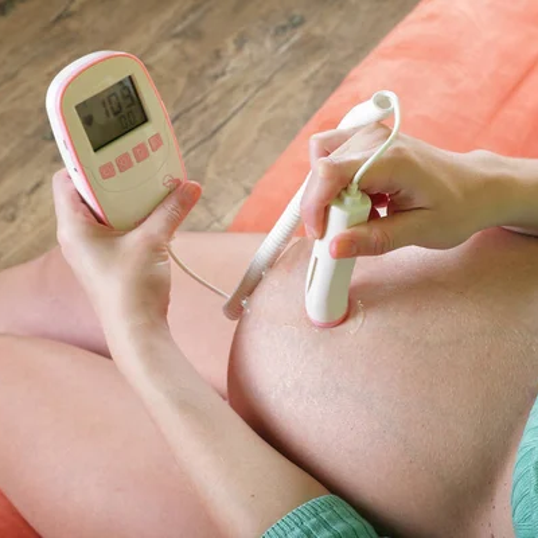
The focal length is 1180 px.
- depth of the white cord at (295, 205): 80.3 cm
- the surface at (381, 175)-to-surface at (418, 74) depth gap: 35.6 cm
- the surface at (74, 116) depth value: 76.4 cm
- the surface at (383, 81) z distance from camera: 110.6 cm
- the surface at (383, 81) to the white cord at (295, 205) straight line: 33.9 cm
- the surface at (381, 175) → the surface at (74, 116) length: 20.2 cm
